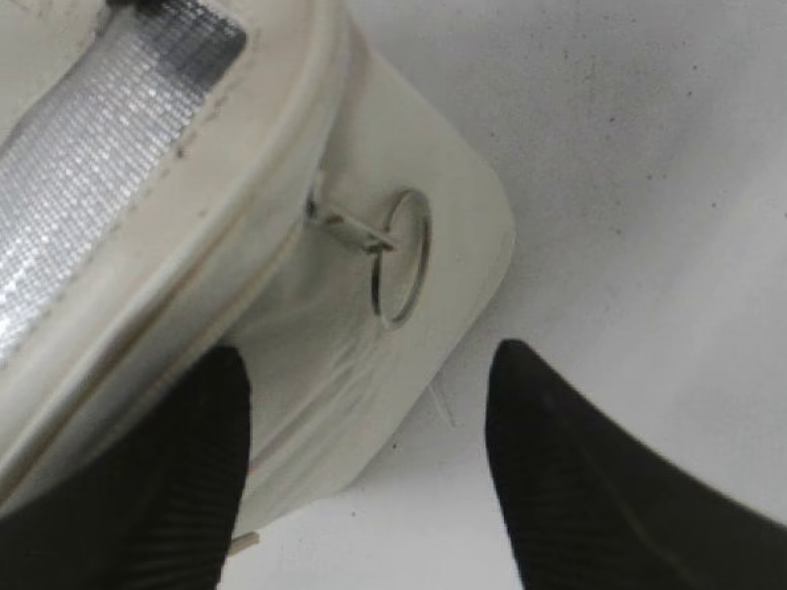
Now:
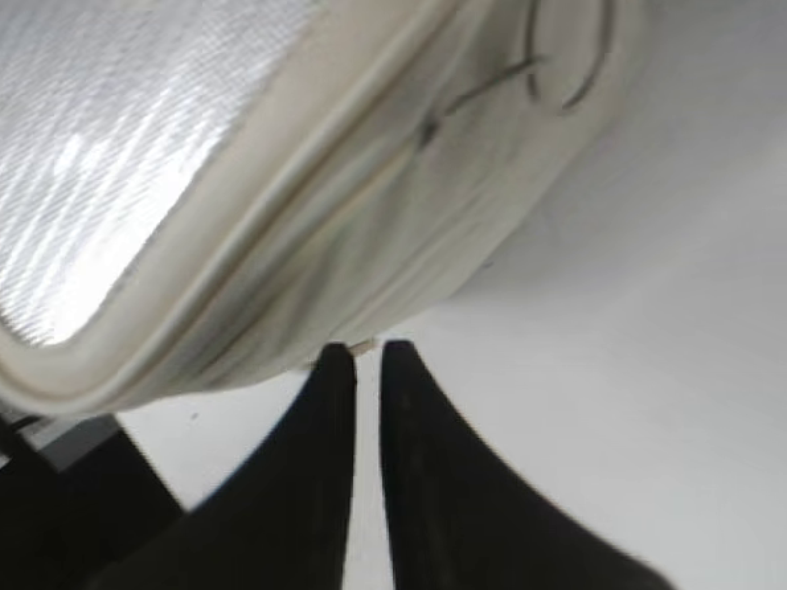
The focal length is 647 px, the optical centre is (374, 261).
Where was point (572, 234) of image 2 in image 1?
[468, 409]
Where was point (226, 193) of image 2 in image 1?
[48, 359]
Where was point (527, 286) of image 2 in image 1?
[427, 466]
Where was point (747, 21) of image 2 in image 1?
[608, 208]
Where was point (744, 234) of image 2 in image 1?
[630, 407]
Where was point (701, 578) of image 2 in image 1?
out of view
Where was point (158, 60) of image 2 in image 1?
[5, 227]
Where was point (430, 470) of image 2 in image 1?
on the gripper
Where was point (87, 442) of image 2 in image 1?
out of view
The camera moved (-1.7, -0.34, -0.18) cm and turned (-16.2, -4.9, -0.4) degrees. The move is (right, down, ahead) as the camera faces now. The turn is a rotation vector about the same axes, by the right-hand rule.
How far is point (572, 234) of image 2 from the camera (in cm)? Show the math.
Same point in image 1: (468, 409)
Lens distortion: small
Corrected for the turn = (468, 409) rotated by (16.2, 4.9, 0.4) degrees = (522, 225)
Parallax in x = 522 − 572 = -50 px
Pixels from centre = 522 − 374 = 148 px
Depth = (focal length × move right − pixels from centre × move ahead) / parallax = (647 × (-1.7) − 148 × (-0.18)) / (-50) = (-1099.9 − (-26.64)) / (-50) = -1073.26 / (-50) = 21.5 cm
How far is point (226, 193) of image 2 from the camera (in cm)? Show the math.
Same point in image 1: (48, 359)
Lens distortion: small
Corrected for the turn = (48, 359) rotated by (16.2, 4.9, 0.4) degrees = (115, 172)
Parallax in x = 115 − 226 = -111 px
Pixels from centre = 115 − 374 = -259 px
Depth = (focal length × move right − pixels from centre × move ahead) / parallax = (647 × (-1.7) − (-259) × (-0.18)) / (-111) = (-1099.9 − 46.62) / (-111) = -1146.52 / (-111) = 10.3 cm
